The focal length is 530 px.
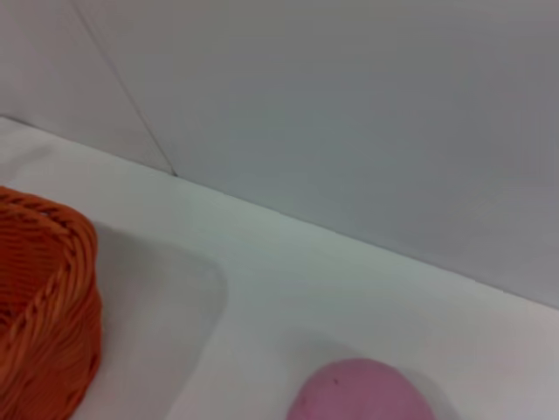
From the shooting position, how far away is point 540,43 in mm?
173

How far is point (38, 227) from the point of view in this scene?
0.266 meters

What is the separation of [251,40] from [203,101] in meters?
0.067

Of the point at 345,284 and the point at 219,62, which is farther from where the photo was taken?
the point at 345,284

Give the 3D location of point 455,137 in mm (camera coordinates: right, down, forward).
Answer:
(71, -31, 223)

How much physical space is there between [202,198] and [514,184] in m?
0.216

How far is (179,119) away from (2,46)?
0.480ft

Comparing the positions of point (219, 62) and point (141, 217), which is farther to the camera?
point (141, 217)

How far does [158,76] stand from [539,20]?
201mm

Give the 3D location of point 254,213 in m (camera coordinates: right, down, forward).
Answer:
(-0.021, 0.001, 0.360)

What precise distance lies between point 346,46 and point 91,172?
265 millimetres

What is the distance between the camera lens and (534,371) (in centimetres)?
26.5

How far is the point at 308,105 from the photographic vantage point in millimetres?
253

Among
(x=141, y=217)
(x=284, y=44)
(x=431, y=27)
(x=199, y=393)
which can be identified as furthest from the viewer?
(x=141, y=217)

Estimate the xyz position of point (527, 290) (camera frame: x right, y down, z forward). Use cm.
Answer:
(12.9, 4.2, 28.5)

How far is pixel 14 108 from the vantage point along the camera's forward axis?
0.441m

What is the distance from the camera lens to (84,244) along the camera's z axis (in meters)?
0.243

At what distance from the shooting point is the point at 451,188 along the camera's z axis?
0.820 feet

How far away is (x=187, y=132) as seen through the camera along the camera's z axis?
1.090 feet

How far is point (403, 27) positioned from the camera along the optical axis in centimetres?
19.3

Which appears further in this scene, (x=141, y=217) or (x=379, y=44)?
(x=141, y=217)

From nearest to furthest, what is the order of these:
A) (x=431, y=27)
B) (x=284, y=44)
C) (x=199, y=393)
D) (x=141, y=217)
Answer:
1. (x=431, y=27)
2. (x=284, y=44)
3. (x=199, y=393)
4. (x=141, y=217)

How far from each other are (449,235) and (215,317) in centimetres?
14.2
